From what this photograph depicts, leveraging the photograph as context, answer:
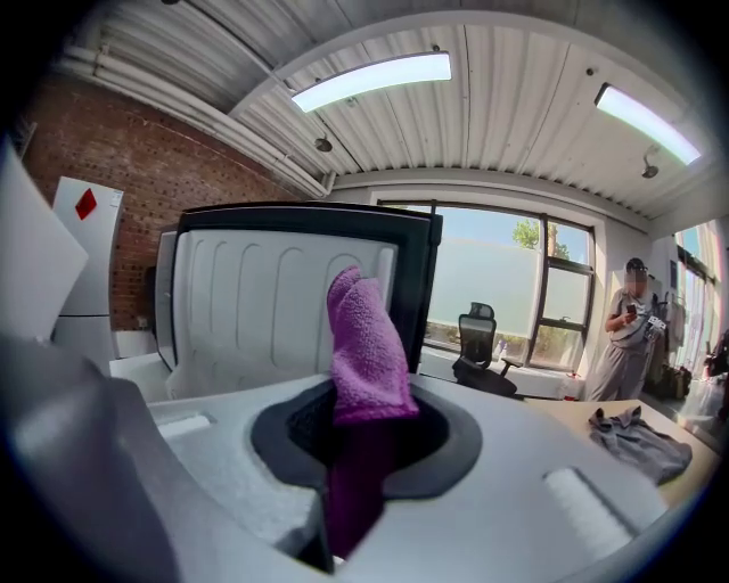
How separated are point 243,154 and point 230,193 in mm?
520

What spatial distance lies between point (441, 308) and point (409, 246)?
2406 millimetres

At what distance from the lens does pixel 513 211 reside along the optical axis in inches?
73.06

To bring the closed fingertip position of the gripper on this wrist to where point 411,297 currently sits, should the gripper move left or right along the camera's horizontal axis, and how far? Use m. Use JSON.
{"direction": "right", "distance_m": 0.046}

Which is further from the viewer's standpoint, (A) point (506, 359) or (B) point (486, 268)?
(B) point (486, 268)

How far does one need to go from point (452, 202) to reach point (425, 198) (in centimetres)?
40.2

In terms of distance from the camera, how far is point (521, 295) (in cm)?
189.0

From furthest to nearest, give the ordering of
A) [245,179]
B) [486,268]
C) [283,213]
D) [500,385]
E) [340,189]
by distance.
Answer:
[340,189], [486,268], [245,179], [500,385], [283,213]

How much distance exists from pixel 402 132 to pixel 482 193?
122.5 centimetres

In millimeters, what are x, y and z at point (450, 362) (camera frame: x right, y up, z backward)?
(1022, -912, -1903)

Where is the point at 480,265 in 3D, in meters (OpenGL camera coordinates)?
(1.544, 0.315, -2.104)

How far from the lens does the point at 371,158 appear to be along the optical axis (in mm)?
1973

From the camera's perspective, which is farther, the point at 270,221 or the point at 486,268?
the point at 486,268

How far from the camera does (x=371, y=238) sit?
153mm

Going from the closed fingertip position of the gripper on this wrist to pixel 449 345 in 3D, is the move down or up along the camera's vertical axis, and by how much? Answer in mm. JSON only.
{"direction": "down", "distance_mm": 770}

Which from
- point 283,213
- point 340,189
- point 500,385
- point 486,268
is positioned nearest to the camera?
point 283,213

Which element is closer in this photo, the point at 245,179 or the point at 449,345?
the point at 245,179

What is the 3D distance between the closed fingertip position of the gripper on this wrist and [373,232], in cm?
11.4

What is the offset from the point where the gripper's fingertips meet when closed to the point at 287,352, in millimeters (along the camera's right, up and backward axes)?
(-80, -16, -64)

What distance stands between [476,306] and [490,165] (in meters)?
1.715

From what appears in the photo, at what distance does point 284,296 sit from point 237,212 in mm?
129

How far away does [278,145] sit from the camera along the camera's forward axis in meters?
1.663

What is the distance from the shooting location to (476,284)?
212.5 cm

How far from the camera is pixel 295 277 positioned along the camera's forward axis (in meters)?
0.168

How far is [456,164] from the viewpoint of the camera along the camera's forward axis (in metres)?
1.722

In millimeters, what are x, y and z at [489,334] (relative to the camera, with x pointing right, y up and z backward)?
(1333, -499, -1623)

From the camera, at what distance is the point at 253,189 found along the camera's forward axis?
175.1 cm
